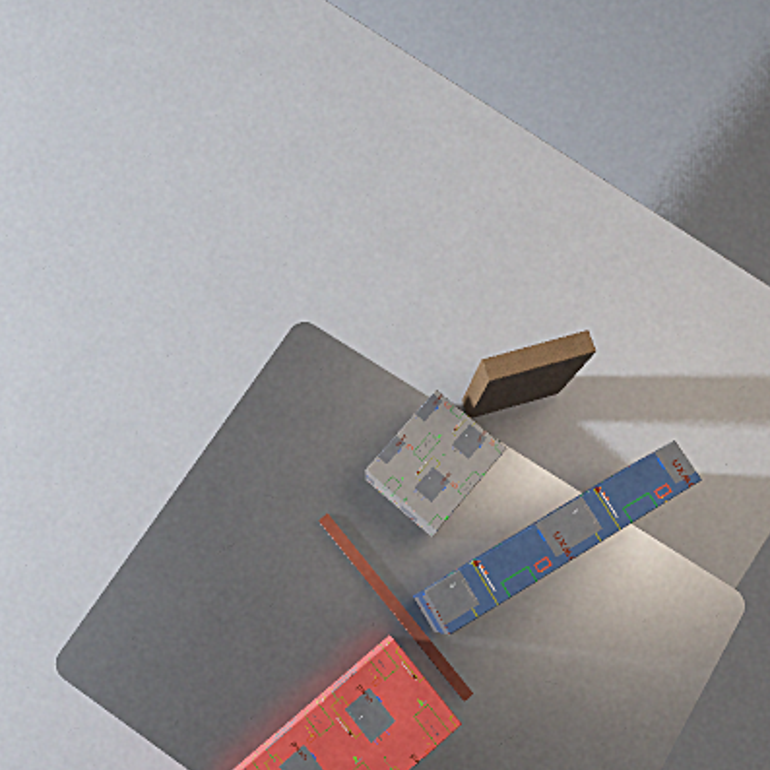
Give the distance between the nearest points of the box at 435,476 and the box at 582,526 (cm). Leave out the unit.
3.9
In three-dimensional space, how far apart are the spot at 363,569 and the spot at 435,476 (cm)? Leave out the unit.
11.7
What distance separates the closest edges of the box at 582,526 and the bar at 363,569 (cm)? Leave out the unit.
0.8
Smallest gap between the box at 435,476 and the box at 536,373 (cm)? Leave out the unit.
1.2
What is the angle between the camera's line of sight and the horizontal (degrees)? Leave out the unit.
75
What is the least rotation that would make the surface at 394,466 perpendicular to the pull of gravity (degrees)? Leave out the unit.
0
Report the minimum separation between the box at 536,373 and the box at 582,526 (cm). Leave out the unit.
9.8
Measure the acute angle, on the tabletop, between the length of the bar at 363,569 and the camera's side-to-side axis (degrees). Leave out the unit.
50
